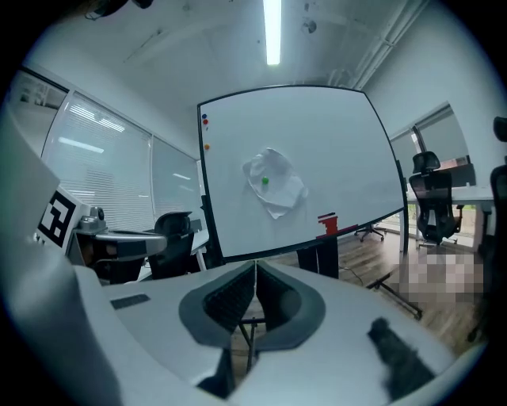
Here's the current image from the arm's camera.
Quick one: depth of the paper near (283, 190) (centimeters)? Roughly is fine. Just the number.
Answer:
52
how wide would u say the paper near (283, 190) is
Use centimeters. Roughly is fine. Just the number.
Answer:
20
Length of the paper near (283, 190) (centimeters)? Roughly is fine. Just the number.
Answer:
29
